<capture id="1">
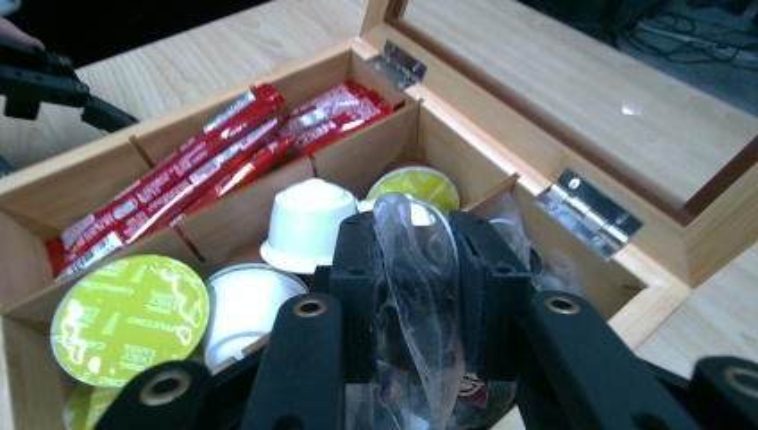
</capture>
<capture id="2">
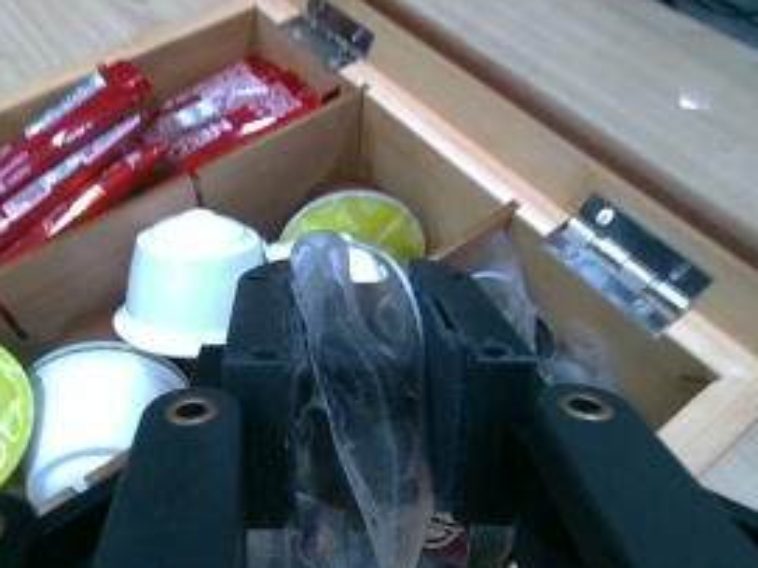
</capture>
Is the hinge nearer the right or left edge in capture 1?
right
